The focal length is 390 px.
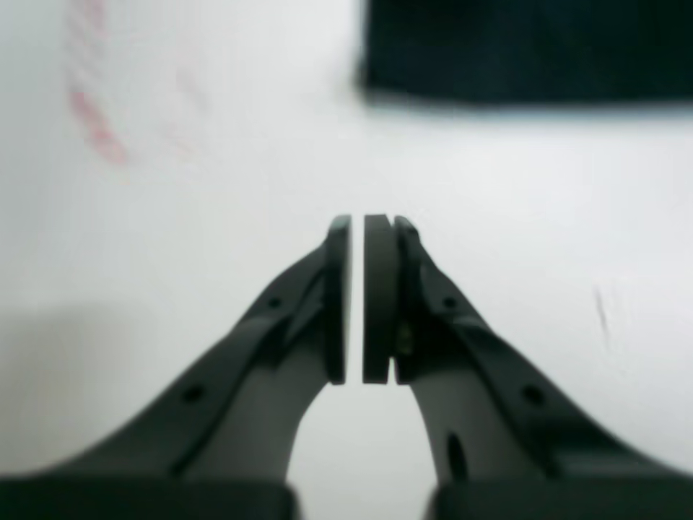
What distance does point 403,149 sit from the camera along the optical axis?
238 millimetres

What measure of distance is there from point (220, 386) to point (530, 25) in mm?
278

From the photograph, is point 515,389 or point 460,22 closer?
point 515,389

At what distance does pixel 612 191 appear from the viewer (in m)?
0.213

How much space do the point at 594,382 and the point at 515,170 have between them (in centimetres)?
12.4

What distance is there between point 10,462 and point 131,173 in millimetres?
187

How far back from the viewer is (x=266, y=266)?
0.236m

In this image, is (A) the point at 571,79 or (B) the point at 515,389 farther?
(A) the point at 571,79

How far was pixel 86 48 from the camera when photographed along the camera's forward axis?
293 mm

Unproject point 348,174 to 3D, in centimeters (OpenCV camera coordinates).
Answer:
(0.2, -5.2, 24.1)

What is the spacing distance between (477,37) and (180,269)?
0.771ft

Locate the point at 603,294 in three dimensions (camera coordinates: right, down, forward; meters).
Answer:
(0.140, 0.019, 0.205)

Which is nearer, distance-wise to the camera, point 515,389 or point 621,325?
point 515,389

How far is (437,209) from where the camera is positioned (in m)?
0.228

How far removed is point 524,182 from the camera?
22.2 cm

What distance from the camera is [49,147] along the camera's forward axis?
280 millimetres

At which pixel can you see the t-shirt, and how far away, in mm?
(585, 50), 231 mm

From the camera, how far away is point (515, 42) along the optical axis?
23.9 cm
